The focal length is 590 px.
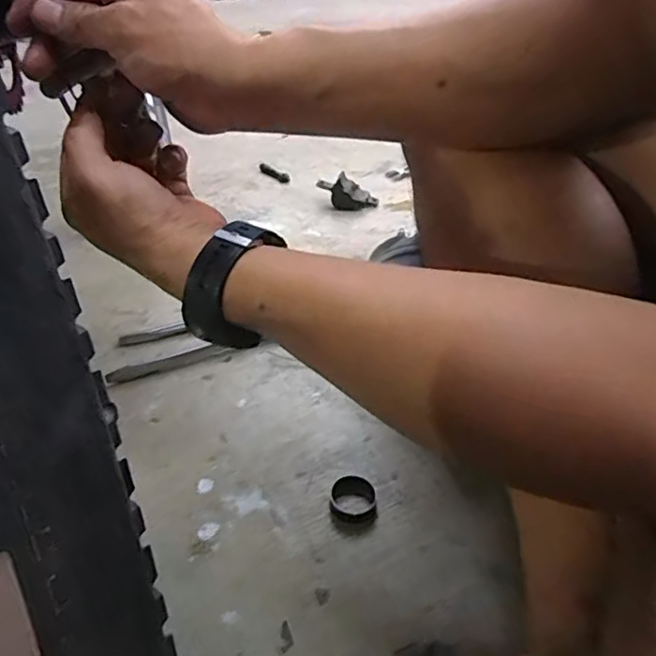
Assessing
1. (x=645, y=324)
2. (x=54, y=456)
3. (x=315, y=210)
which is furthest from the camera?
(x=315, y=210)

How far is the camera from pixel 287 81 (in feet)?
1.089

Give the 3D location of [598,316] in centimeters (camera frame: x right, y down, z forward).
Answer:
(10.7, -0.5, 24.4)

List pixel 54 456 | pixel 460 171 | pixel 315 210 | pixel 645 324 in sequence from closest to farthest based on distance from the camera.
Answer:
pixel 54 456
pixel 645 324
pixel 460 171
pixel 315 210

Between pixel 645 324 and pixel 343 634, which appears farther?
pixel 343 634

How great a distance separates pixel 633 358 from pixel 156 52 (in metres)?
0.272

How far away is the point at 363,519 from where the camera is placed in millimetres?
402

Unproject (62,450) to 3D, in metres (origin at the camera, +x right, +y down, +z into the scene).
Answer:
(-0.063, 0.029, 0.136)

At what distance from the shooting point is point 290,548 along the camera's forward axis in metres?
0.384

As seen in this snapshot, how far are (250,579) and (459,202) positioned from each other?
27.4 centimetres

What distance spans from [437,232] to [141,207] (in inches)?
8.42

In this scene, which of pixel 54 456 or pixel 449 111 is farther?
pixel 449 111

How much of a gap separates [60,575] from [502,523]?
0.325m

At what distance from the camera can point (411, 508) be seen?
16.10 inches

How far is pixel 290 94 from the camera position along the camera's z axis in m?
0.337

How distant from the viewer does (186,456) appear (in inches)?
17.48

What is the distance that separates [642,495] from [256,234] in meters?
0.210

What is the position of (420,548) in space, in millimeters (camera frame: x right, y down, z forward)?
(57, 139, 386)

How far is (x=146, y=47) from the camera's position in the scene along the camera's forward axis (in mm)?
303

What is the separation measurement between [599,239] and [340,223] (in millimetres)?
420

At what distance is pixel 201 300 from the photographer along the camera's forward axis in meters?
0.312

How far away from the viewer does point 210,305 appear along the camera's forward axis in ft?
1.022

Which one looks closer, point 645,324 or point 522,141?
point 645,324
